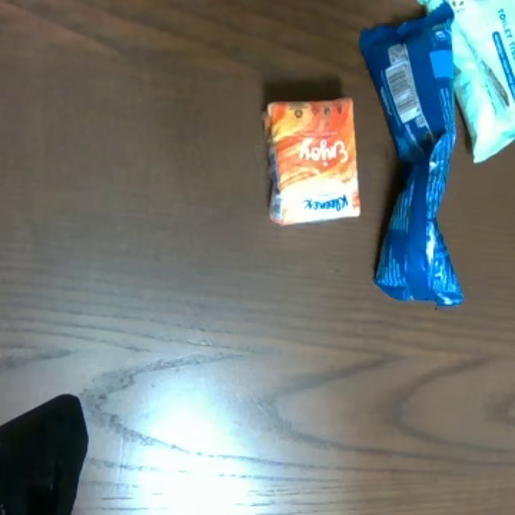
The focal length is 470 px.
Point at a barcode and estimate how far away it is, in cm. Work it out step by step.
Pixel: (401, 79)
Opposite edges: (395, 64), (411, 119)
Size in pixels = sqrt((411 - 395)^2 + (119 - 64)^2) = 57 px
Real size: about 3.6 cm
Depth = focal length * real size / size in pixels = 470 * 3.6 / 57 = 29.7 cm
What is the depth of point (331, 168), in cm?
27.8
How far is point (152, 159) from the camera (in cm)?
28.7
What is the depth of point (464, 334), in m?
0.36
